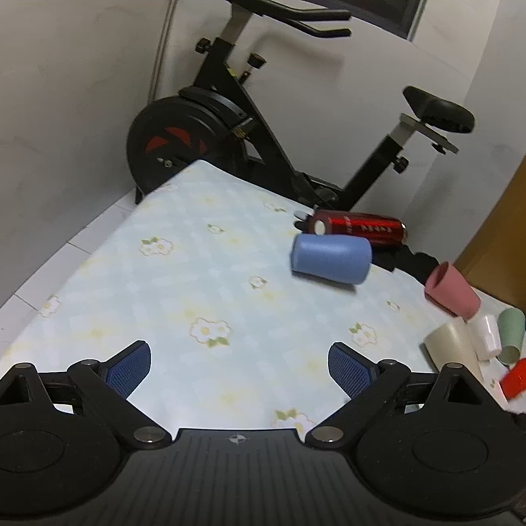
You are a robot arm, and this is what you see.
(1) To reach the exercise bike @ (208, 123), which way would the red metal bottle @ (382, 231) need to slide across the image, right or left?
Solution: Left.
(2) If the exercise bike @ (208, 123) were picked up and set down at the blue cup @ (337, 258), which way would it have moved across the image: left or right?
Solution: Right.
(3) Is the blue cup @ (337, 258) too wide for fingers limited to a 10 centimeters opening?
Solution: No.
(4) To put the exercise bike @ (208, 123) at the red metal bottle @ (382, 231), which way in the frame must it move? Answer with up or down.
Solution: Down.
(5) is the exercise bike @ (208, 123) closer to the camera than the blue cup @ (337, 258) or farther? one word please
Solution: Farther.
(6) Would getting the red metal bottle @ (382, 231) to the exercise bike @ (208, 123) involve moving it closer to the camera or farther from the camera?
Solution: Farther.
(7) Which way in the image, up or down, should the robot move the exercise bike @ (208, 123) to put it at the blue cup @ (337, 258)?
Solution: Down.
